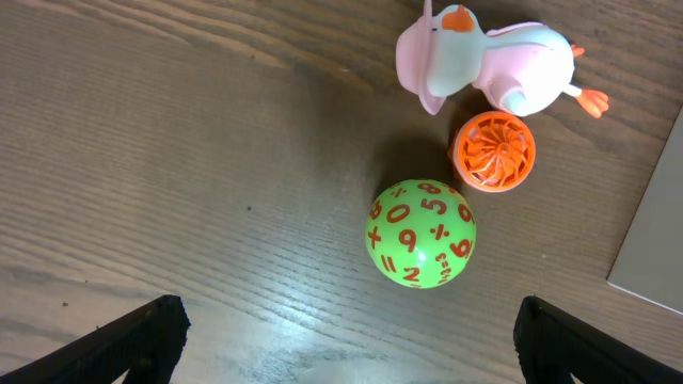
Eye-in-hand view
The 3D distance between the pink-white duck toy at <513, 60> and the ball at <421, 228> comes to 11 centimetres.
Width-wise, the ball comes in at 6 centimetres.
